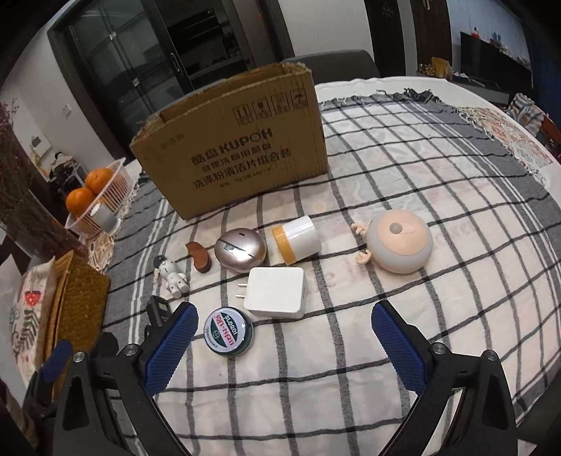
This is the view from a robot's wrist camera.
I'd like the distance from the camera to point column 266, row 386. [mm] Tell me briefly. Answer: In this image, the depth of point column 266, row 386 is roughly 163 mm.
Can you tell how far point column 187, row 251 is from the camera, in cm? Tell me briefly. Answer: Seen from the camera, point column 187, row 251 lies at a depth of 27.9 cm.
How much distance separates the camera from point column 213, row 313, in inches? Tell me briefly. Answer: The z-distance from the camera to point column 213, row 313 is 7.8 in.
